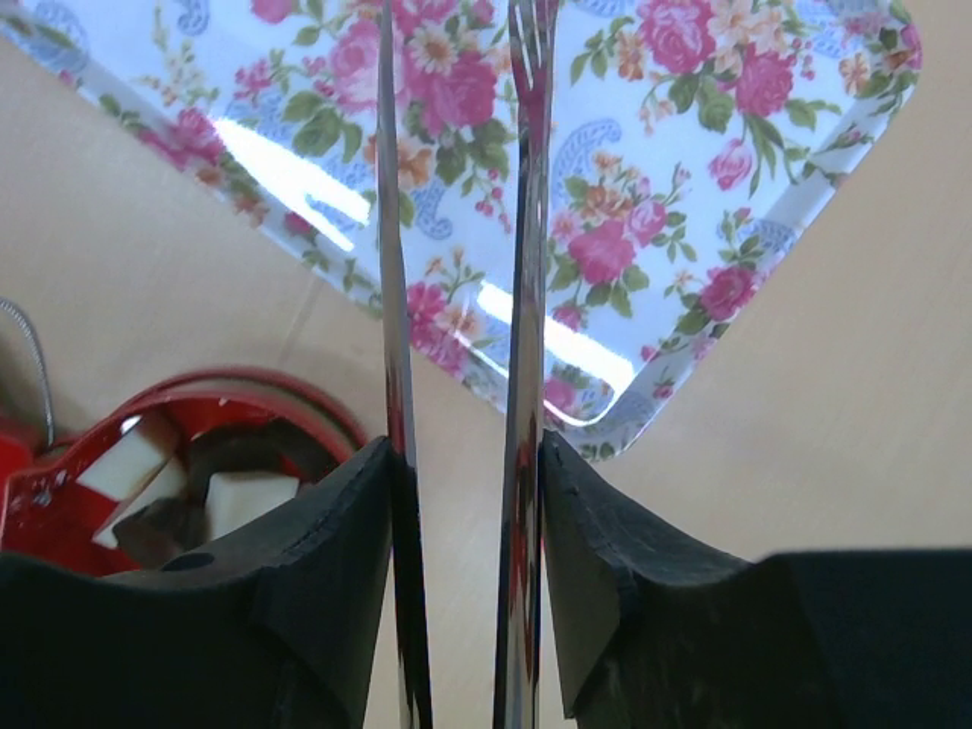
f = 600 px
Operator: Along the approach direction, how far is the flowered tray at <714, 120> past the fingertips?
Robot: 14.1 cm.
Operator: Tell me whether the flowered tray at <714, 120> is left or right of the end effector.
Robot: Right.
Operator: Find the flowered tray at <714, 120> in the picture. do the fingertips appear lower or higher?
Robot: Lower.
